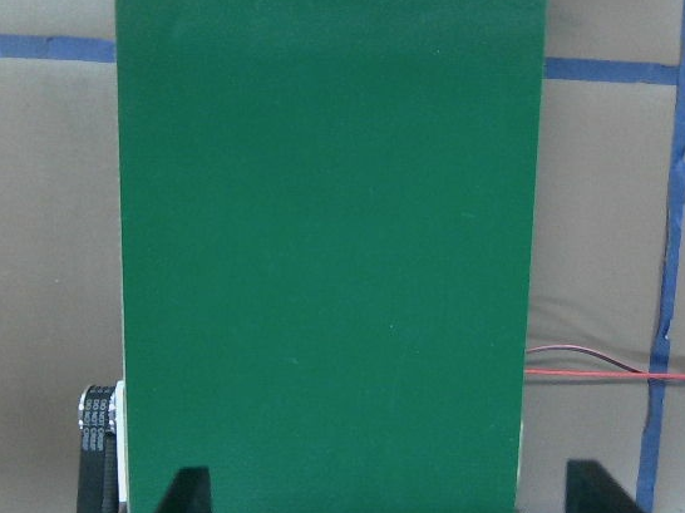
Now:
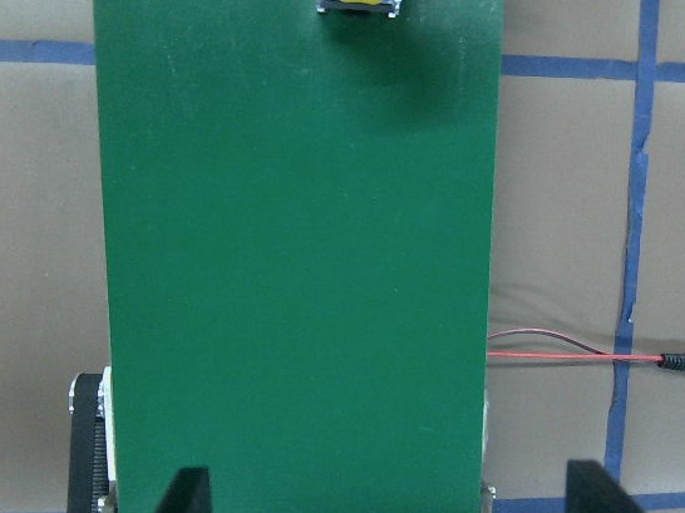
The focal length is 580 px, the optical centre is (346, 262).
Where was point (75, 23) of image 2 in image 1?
[93, 18]
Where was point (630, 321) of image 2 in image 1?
[666, 338]
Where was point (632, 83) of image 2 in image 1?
[673, 88]
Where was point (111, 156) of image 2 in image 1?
[128, 155]
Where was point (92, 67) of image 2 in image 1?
[110, 64]
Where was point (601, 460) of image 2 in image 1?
[633, 482]
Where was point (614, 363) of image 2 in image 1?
[649, 382]
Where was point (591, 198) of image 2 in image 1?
[628, 208]
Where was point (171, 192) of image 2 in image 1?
[191, 195]
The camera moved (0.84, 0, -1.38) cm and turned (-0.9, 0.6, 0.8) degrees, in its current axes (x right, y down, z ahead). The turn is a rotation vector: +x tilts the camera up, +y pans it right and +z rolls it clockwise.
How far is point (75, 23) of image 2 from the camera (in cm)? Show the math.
In image 1: (93, 18)
Lens distortion: small
Corrected for the turn = (93, 18) rotated by (0.9, -0.6, -0.8) degrees = (81, 10)
Disparity in y = 10 - 23 = -13 px
Pixels from centre = 10 - 262 = -252 px
Depth = (focal length * move down - pixels from centre * move ahead) / disparity = (580 * 0 - (-252) * (-1.38)) / (-13) = (0 - 347.76) / (-13) = -347.76 / (-13) = 26.8 cm
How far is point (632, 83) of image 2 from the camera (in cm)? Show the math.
In image 1: (673, 88)
Lens distortion: small
Corrected for the turn = (673, 88) rotated by (0.9, -0.6, -0.8) degrees = (664, 75)
Disparity in x = 664 - 632 = 32 px
Pixels from centre = 664 - 346 = 318 px
Depth = (focal length * move right - pixels from centre * move ahead) / disparity = (580 * 0.84 - 318 * (-1.38)) / 32 = (487.2 - (-438.84)) / 32 = 926.04 / 32 = 28.9 cm
